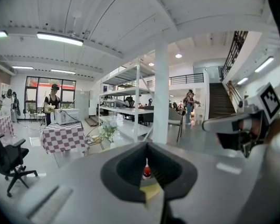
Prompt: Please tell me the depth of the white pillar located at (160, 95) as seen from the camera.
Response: approx. 1.45 m

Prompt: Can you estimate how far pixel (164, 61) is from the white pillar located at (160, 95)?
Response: approx. 0.73 m

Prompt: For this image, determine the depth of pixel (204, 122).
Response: approx. 0.15 m

